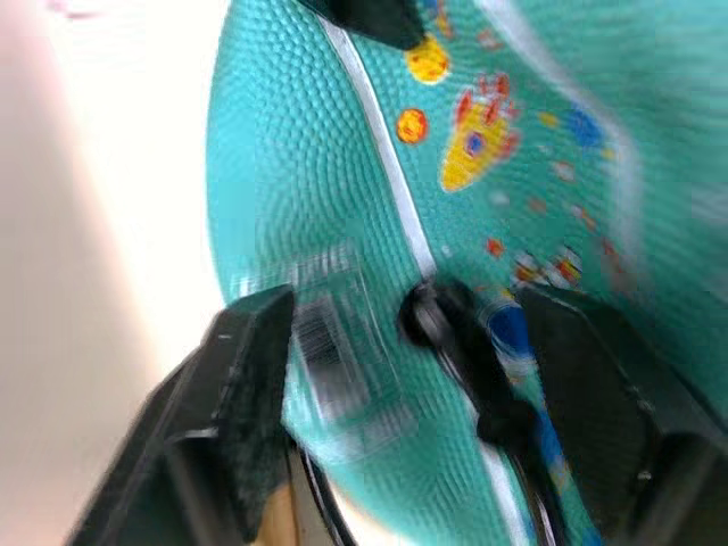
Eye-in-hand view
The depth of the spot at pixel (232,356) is 6.9 centimeters.
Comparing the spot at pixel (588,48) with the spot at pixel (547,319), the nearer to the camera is the spot at pixel (588,48).
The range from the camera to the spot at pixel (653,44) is 6.4 centimeters.
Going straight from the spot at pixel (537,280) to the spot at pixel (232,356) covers 7.7 centimeters.
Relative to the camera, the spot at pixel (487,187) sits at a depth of 11.2 centimeters.
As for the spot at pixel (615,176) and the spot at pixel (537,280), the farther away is the spot at pixel (537,280).
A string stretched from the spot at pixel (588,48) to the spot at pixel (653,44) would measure 1.0 centimeters.
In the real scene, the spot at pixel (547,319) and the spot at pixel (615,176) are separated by 3.1 centimeters, point to point.
